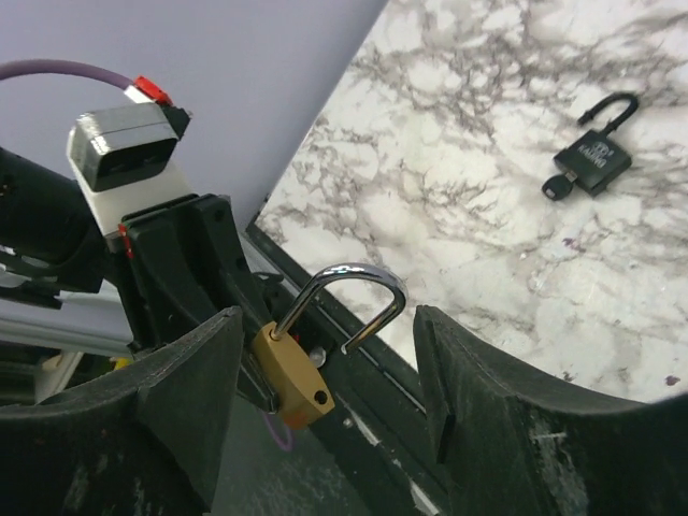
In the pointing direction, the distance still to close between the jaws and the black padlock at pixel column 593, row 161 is 25.7cm.
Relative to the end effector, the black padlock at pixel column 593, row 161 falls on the right.
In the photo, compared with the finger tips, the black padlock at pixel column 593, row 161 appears higher.
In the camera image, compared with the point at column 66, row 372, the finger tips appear higher.
